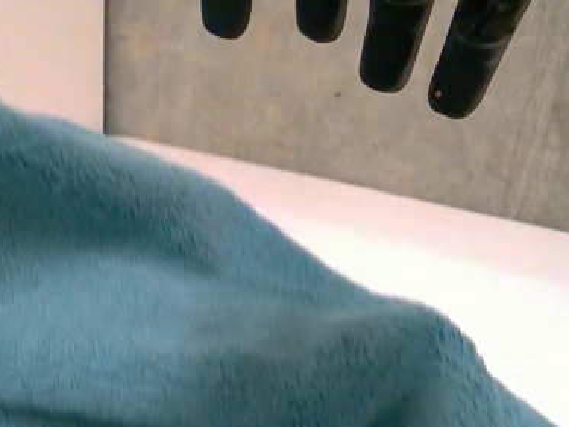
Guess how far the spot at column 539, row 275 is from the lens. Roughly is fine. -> The depth is 51 centimetres.
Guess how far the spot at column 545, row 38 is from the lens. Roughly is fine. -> The depth is 61 centimetres.
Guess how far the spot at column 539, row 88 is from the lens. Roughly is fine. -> The depth is 62 centimetres.
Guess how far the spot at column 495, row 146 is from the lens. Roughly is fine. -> The depth is 65 centimetres.
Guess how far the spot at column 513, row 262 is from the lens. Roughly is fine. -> The depth is 54 centimetres.
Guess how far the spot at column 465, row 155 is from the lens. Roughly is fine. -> The depth is 66 centimetres.
